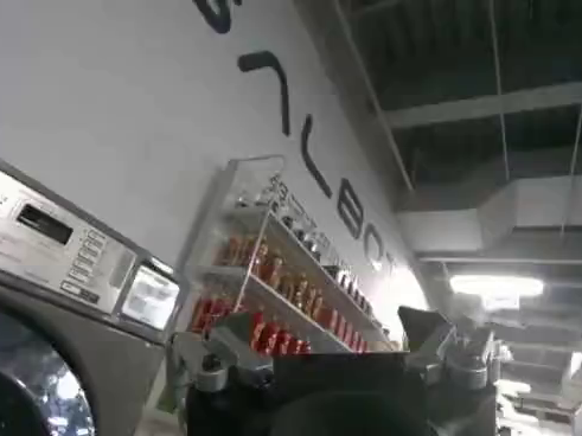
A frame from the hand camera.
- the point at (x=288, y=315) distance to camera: 212.3 cm
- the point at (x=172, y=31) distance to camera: 186.9 cm
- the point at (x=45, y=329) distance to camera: 53.7 cm
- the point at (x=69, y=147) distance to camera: 142.3 cm
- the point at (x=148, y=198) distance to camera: 170.9 cm
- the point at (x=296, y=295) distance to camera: 224.1 cm
